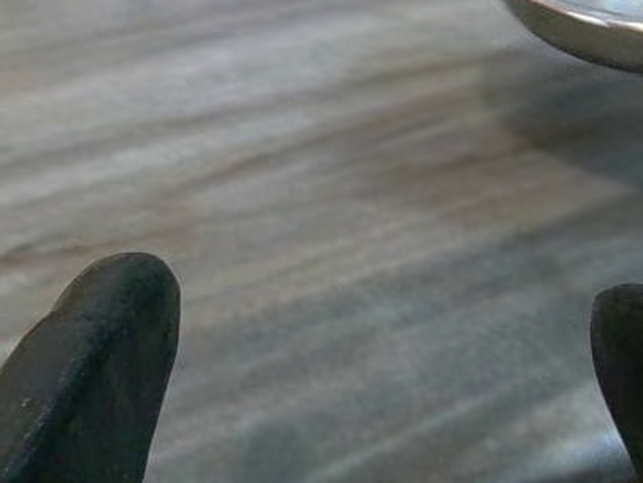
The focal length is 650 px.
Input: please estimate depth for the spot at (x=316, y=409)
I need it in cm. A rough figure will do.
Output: 15 cm
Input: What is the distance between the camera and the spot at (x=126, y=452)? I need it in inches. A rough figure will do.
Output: 3 in
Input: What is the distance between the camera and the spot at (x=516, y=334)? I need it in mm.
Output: 165 mm
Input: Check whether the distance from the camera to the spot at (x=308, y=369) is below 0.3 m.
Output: yes
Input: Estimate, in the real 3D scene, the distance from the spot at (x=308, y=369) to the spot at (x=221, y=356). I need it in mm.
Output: 23 mm
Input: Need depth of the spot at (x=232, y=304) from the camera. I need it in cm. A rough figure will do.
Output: 18 cm
